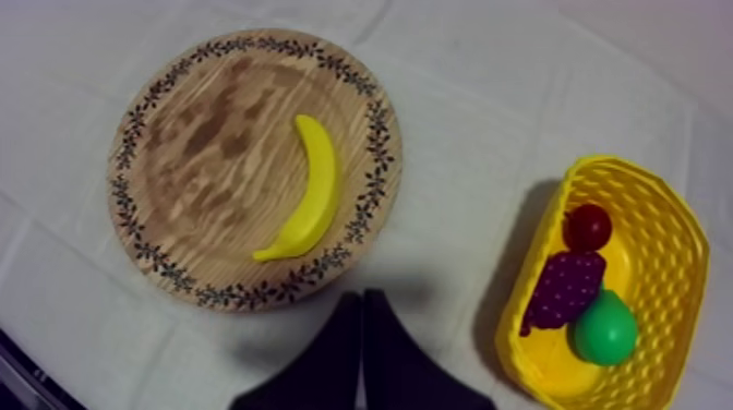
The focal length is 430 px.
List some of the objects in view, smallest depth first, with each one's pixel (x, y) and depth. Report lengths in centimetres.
- green toy fruit: [605, 334], 32.7 cm
- purple toy grapes: [568, 282], 34.2 cm
- yellow toy banana: [316, 210], 35.1 cm
- yellow plastic basket: [657, 254], 36.7 cm
- red toy apple: [588, 226], 36.9 cm
- round wooden plate: [207, 160], 39.5 cm

